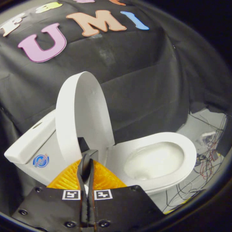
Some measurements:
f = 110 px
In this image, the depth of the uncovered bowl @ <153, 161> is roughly 43.2 cm.
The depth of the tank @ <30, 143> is 17.6 cm.
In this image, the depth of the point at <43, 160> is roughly 19.2 cm.
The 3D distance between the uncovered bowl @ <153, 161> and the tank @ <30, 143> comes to 48.8 cm.
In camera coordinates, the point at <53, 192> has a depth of 4.9 cm.
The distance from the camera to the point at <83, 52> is 49.9 cm.
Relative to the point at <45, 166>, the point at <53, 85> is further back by 31.3 cm.
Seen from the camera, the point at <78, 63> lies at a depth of 51.7 cm.
